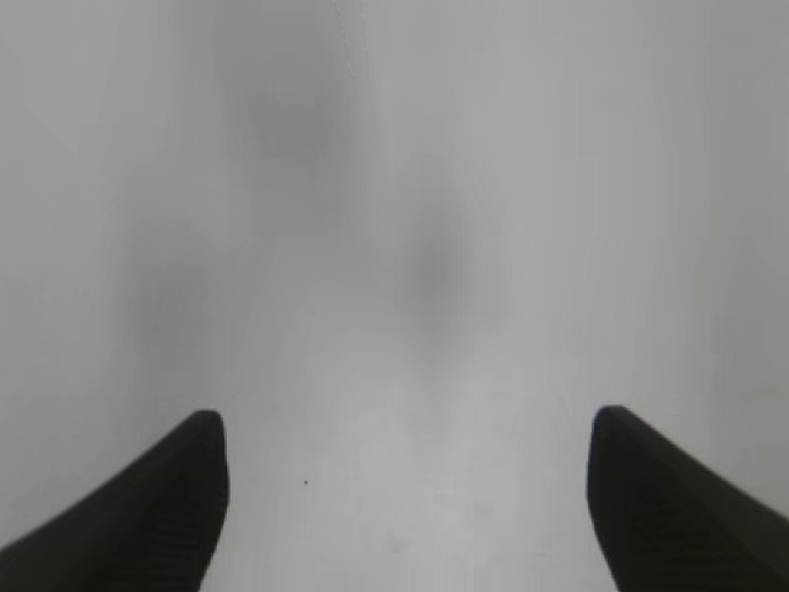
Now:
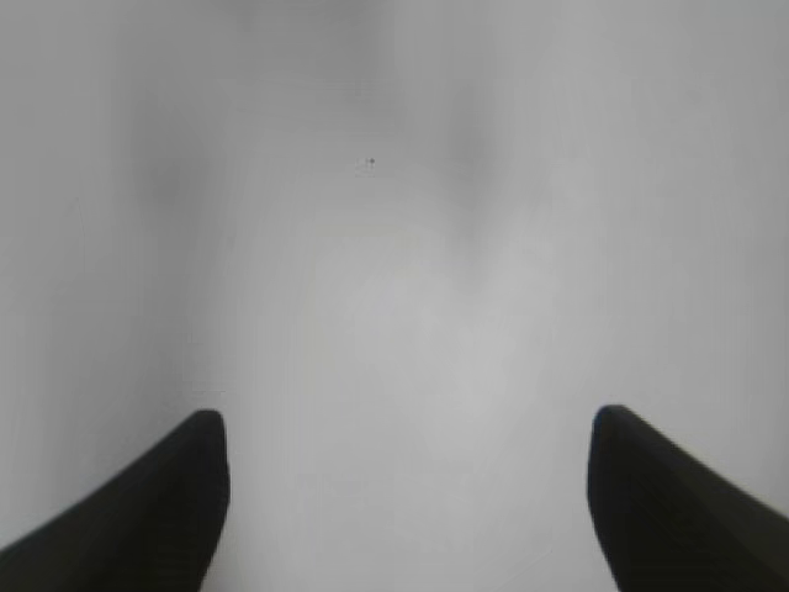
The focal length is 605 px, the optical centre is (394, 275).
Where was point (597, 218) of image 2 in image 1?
[528, 512]
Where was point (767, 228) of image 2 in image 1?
hidden
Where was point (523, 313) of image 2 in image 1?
out of view
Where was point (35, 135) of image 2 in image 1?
out of view
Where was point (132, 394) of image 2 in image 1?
out of view
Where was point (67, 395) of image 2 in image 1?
out of view
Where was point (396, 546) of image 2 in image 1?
out of view
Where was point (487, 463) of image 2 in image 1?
out of view
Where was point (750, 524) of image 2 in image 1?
on the gripper
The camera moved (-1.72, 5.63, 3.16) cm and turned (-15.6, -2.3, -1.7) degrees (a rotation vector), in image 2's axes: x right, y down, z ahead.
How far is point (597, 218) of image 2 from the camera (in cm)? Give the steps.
In image 1: (528, 512)
Lens distortion: small
Corrected for the turn = (528, 512) rotated by (15.6, 2.3, 1.7) degrees = (540, 342)
Parallax in y = 342 - 218 = 124 px
Pixels from centre = 342 - 275 = 67 px
Depth = (focal length * move down - pixels from centre * move ahead) / parallax = (605 * 5.63 - 67 * 3.16) / 124 = (3406.15 - 211.72) / 124 = 3194.43 / 124 = 25.8 cm
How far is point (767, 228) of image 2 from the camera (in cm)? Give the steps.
In image 1: hidden, so can't triangulate
Depth by eye ≈ 26.4 cm
